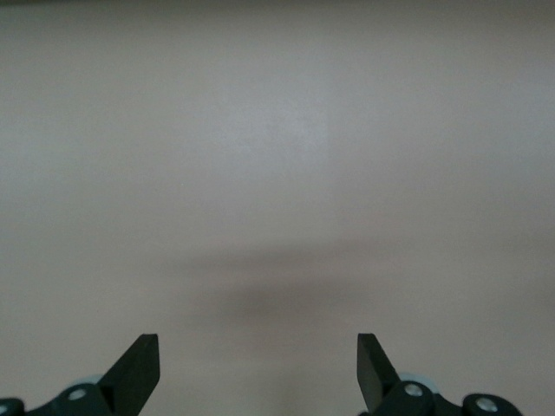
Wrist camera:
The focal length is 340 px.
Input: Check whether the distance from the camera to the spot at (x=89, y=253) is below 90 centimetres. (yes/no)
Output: Yes.
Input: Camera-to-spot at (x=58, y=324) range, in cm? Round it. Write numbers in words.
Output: Sixty-four centimetres.
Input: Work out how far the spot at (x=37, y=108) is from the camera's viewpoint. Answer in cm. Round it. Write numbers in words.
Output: Sixty centimetres.
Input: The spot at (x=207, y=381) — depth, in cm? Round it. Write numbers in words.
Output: Sixty-five centimetres.
